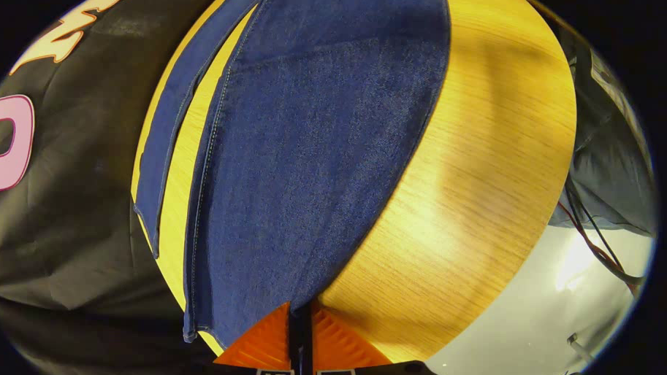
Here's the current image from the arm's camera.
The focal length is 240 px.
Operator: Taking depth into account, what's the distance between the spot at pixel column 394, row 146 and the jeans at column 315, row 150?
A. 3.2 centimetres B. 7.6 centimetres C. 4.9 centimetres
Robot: C.
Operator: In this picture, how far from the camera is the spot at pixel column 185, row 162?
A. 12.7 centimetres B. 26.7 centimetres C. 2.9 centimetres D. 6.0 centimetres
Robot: B.
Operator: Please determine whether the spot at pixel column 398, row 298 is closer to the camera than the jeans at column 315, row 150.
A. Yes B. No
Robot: A.
